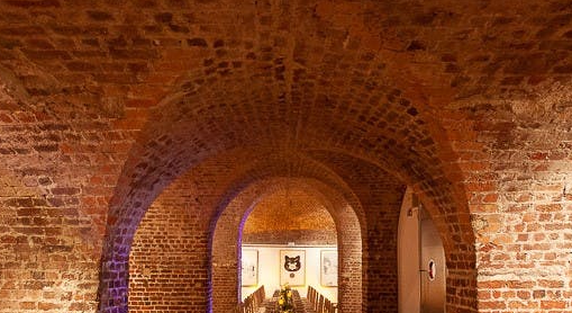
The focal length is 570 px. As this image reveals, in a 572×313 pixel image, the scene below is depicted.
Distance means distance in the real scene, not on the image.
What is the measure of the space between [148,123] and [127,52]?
73cm

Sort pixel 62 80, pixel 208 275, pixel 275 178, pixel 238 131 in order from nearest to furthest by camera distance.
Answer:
pixel 62 80, pixel 238 131, pixel 208 275, pixel 275 178

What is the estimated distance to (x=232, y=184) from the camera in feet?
34.1

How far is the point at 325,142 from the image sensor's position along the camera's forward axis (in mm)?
6974

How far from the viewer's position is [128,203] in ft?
17.2

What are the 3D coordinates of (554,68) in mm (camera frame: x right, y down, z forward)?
(1852, -605, 3956)

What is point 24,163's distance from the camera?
470cm

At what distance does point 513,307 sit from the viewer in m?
4.59

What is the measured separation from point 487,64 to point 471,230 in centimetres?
145

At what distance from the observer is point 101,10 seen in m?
3.40

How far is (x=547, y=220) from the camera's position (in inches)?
184

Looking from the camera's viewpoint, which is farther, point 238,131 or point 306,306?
point 306,306

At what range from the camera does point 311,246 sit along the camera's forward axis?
796 inches

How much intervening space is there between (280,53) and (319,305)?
377 inches

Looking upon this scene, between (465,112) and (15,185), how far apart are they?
3749 millimetres

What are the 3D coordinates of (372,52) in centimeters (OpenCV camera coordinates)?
(59, -71, 391)

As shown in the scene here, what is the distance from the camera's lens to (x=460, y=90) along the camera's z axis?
4.20m

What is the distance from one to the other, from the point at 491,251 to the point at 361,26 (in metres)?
2.24

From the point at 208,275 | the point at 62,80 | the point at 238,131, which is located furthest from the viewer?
the point at 208,275

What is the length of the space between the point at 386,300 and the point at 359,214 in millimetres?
1723

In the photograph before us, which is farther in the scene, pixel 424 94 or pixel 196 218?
pixel 196 218

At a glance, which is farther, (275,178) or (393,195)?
(275,178)

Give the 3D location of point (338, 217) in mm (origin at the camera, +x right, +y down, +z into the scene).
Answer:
(1374, 1601, 14690)
